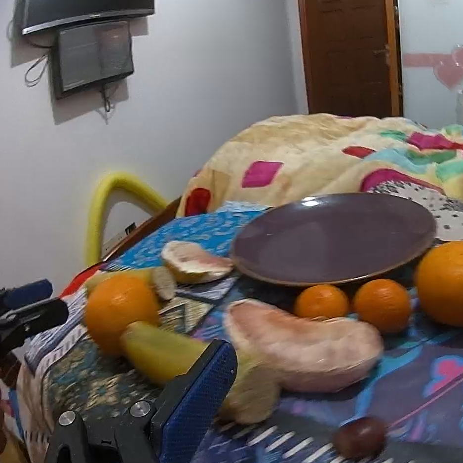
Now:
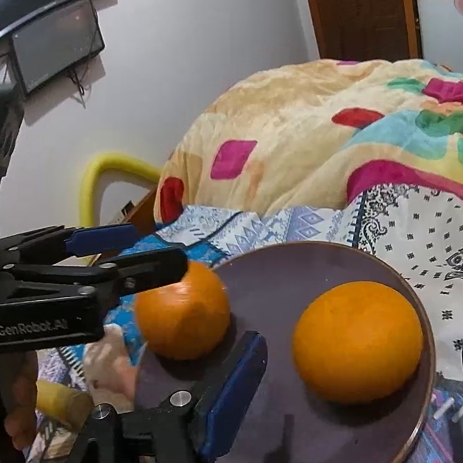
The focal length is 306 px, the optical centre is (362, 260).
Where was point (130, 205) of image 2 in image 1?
[133, 226]
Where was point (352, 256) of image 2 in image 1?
[379, 197]
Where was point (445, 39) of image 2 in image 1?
[424, 104]
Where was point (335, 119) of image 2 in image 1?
[345, 151]
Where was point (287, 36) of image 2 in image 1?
[282, 94]
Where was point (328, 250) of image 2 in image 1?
[363, 196]
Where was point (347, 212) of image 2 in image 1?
hidden
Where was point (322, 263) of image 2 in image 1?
[360, 202]
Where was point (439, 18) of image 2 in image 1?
[420, 84]
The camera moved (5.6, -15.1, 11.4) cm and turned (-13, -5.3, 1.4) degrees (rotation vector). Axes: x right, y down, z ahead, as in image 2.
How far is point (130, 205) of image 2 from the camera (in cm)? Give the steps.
Same point in image 1: (133, 226)
Lens distortion: too large to triangulate
Estimated depth ≈ 104.5 cm
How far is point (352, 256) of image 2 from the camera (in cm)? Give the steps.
Same point in image 1: (379, 197)
Lens distortion: small
Without the rotation = (379, 197) rotated by (13, 5.3, -1.4) degrees = (408, 118)
Shift in y = 118 - 256 = -138 px
Pixels from centre = 118 - 260 = -142 px
Depth = (focal length × move down - pixels from centre × move ahead) / shift = (306 × (-15.1) - (-142) × 11.4) / (-138) = (-4620.6 - (-1618.8)) / (-138) = -3001.8 / (-138) = 21.8 cm
